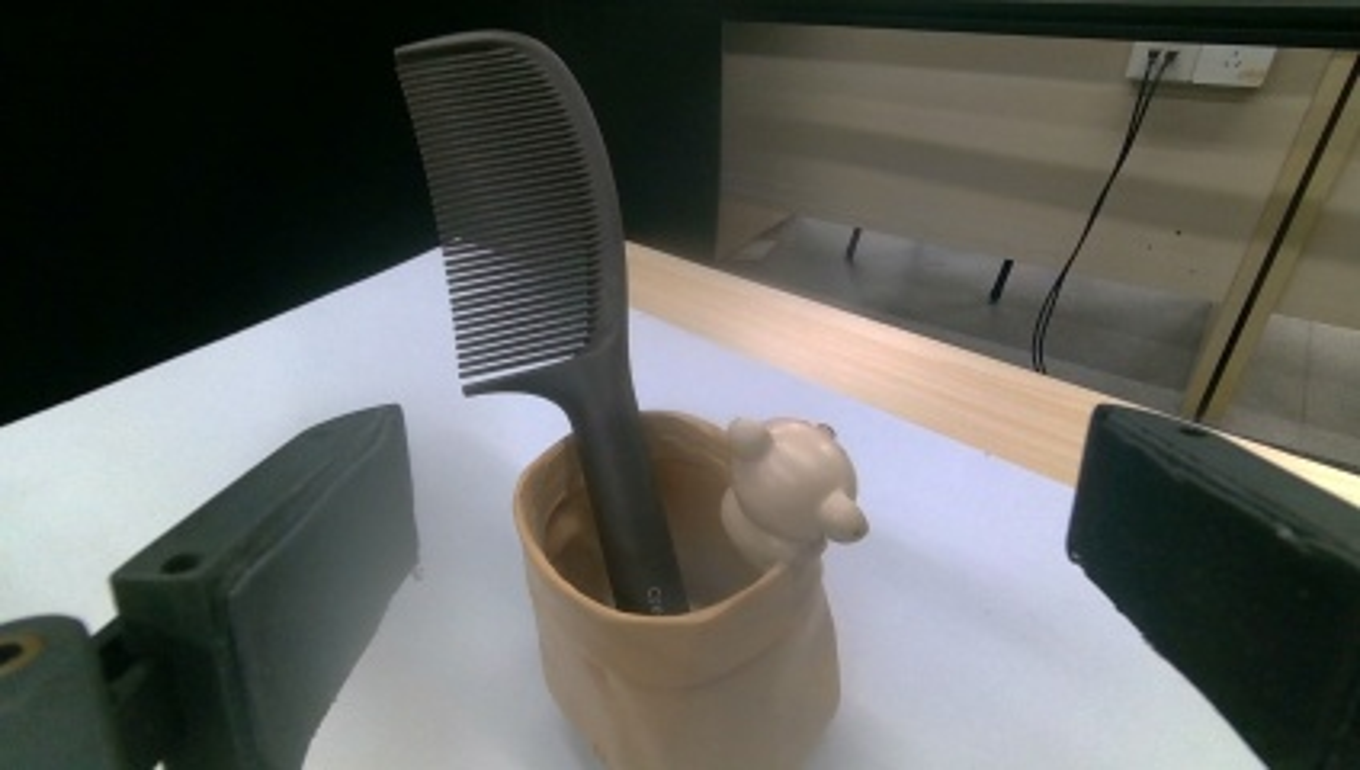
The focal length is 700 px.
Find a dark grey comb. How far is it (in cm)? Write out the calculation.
Pixel: (508, 136)
Endpoints: (460, 345), (627, 311)
Apparent size = sqrt((627 - 460)^2 + (345 - 311)^2) = 170 px
Physical size: about 4.6 cm
Depth = focal length * physical size / apparent size = 700 * 4.6 / 170 = 18.9 cm
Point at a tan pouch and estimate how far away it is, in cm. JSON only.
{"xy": [700, 691], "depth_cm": 14.9}
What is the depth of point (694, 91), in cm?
117.5
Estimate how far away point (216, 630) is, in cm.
5.5
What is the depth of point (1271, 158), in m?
1.023
